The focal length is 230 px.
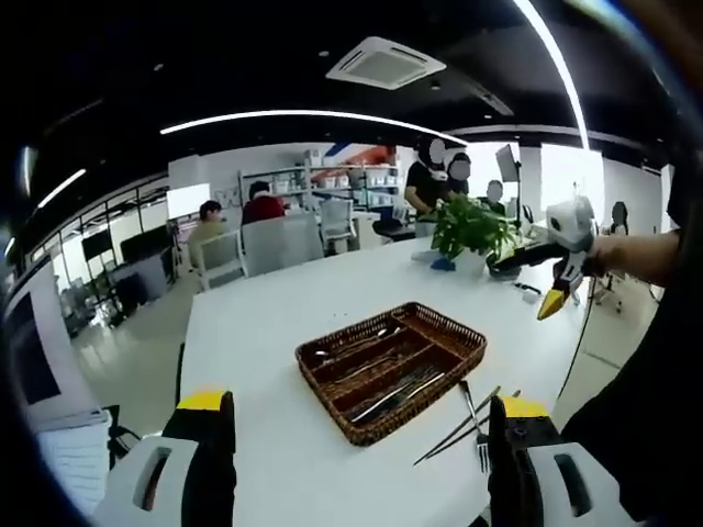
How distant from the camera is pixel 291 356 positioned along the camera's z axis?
50.9 centimetres

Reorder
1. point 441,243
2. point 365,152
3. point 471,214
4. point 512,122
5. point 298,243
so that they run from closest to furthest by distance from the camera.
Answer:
point 471,214
point 441,243
point 298,243
point 512,122
point 365,152

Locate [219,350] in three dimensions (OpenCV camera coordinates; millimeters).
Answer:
(-387, 183, 511)

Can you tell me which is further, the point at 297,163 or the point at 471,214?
the point at 297,163

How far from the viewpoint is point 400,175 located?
16.489ft

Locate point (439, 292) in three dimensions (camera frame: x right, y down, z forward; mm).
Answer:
(268, 37, 791)

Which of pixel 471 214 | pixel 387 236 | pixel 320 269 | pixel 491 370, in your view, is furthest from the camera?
pixel 387 236

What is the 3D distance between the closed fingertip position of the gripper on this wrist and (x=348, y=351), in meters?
0.400

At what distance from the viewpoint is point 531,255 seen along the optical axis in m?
0.309

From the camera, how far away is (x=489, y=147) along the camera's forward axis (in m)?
4.059

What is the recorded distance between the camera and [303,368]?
1.372 feet

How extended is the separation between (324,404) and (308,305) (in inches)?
16.50

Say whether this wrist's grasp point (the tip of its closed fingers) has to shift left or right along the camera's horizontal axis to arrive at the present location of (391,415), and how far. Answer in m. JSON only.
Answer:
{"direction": "right", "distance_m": 0.044}

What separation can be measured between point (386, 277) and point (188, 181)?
448.8cm

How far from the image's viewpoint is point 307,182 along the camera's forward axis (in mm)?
4224

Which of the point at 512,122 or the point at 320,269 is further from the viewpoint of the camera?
the point at 512,122

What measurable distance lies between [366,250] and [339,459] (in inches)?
44.45

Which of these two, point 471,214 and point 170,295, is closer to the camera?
point 471,214

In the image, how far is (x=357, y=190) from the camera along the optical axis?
460.7cm

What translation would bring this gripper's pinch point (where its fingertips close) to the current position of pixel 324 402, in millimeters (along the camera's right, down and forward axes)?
(-65, 156, 232)

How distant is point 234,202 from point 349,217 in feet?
8.172

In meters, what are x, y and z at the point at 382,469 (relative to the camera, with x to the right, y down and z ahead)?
(0.027, 0.271, 0.254)

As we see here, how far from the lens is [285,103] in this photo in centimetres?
272.2

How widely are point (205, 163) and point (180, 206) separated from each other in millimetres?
976

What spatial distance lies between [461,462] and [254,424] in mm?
344

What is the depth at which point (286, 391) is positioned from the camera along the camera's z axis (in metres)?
0.398

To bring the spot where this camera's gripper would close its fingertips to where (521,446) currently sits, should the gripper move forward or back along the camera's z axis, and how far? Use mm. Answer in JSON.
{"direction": "back", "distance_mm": 73}
